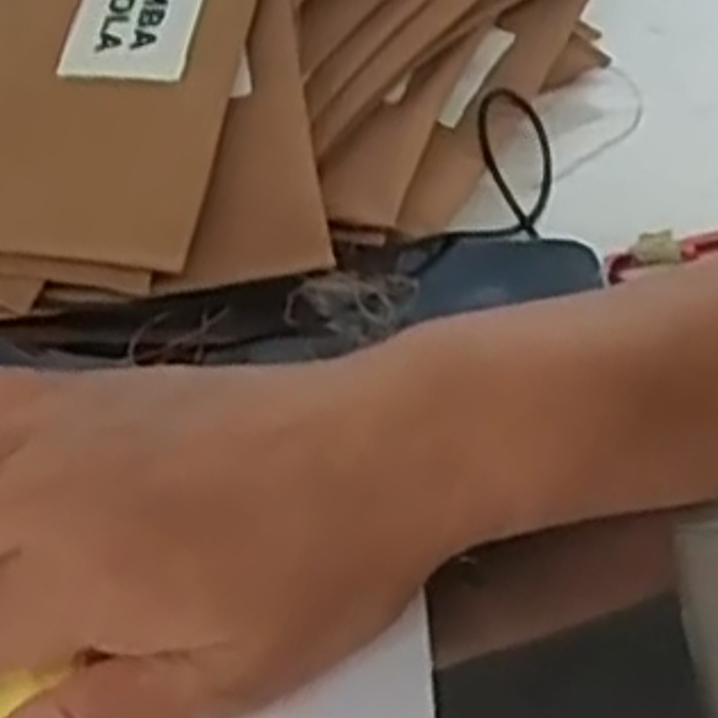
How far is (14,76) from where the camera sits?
1.401 feet

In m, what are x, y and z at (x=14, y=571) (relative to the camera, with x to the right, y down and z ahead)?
(-0.073, 0.045, 0.291)

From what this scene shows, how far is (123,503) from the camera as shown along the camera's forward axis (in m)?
0.29

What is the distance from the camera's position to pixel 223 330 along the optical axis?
41.0 centimetres

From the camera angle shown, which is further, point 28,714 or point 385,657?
point 385,657

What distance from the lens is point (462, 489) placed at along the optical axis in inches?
12.34

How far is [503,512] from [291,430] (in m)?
0.06

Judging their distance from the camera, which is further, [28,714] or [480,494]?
[480,494]

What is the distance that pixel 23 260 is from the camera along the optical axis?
15.60 inches

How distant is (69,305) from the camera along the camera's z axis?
0.39 metres

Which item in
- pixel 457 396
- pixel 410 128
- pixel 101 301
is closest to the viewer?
pixel 457 396

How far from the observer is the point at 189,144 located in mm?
400

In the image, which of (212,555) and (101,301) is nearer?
(212,555)

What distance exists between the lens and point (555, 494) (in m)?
0.32

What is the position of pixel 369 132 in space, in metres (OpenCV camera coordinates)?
(0.003, -0.075, 0.445)

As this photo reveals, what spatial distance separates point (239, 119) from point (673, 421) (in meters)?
0.17

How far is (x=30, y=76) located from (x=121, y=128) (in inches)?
1.59

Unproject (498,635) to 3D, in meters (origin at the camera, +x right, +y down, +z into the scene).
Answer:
(0.037, 0.073, 0.356)

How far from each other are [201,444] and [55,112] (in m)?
0.16

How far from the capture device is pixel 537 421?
31.6 cm

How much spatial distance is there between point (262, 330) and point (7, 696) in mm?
140

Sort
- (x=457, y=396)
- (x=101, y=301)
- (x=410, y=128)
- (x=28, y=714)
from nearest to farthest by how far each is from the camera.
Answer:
1. (x=28, y=714)
2. (x=457, y=396)
3. (x=101, y=301)
4. (x=410, y=128)

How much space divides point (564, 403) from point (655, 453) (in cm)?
2.7
